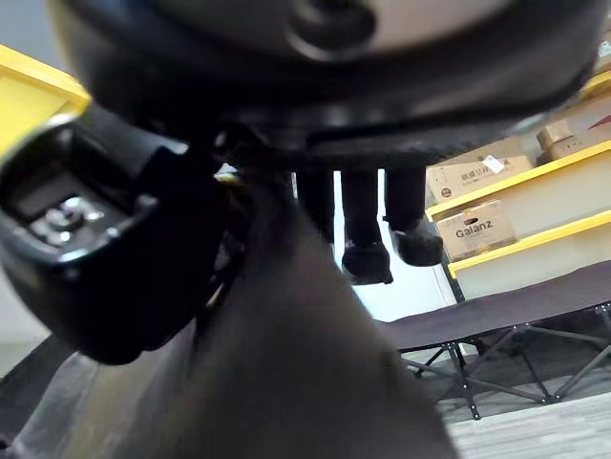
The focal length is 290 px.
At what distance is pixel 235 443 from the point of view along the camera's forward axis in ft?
0.19

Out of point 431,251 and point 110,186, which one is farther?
point 431,251

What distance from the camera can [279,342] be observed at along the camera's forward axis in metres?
0.06

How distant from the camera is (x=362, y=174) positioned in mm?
110

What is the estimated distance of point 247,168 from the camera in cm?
7.1

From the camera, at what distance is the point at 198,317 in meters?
0.08

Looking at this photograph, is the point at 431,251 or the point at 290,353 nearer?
the point at 290,353

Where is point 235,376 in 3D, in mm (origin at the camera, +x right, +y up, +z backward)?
(-16, -30, -63)

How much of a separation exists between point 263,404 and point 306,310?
2.1cm

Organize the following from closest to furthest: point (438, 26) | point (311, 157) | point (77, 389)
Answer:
point (438, 26) < point (311, 157) < point (77, 389)

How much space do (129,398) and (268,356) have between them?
50 millimetres

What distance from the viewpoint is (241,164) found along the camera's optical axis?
6.8cm

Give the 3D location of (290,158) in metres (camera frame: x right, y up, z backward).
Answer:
(-0.005, 0.017, -0.064)

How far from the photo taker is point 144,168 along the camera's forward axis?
0.06 m

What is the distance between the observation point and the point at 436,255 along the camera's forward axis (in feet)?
0.40

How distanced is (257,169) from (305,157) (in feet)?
0.05

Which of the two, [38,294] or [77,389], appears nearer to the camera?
[38,294]

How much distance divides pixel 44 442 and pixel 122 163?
0.12m

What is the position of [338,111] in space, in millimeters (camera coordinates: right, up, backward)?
(5, 23, -53)

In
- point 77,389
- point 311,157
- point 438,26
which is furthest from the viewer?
point 77,389

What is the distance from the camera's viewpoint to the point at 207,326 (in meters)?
0.07

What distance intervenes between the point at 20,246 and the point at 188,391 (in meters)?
0.04
